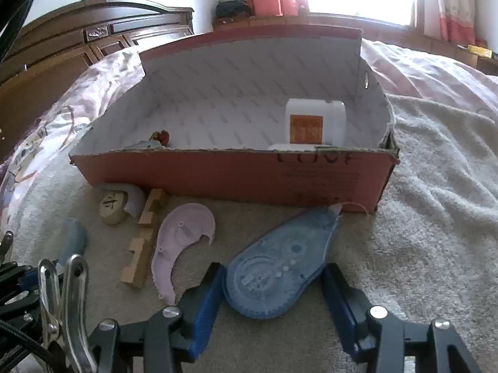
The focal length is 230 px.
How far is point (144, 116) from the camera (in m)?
0.258
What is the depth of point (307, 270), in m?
0.108
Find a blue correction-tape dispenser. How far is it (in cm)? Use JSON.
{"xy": [281, 268], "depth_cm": 10.8}
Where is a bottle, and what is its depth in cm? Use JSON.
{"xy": [315, 122], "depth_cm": 14.8}
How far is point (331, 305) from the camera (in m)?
0.096
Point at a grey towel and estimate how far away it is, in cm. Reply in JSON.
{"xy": [448, 216], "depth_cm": 13.1}
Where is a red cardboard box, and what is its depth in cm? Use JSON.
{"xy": [244, 175], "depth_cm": 13.0}
